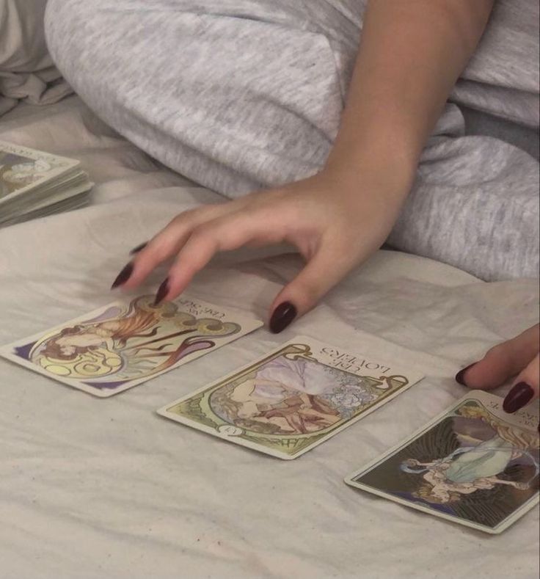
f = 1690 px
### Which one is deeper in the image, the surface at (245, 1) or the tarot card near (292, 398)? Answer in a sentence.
Of the tarot card near (292, 398) and the surface at (245, 1), the one with the larger depth is the surface at (245, 1).

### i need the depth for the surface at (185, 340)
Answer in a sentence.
From where the picture was taken, the surface at (185, 340) is about 33.2 inches away.

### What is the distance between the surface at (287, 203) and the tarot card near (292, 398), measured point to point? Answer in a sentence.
distance from the surface at (287, 203) to the tarot card near (292, 398) is roughly 4.5 inches

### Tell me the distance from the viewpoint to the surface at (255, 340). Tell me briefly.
The surface at (255, 340) sits 33.2 inches from the camera.

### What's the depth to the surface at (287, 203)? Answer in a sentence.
The range from the camera to the surface at (287, 203) is 33.6 inches.

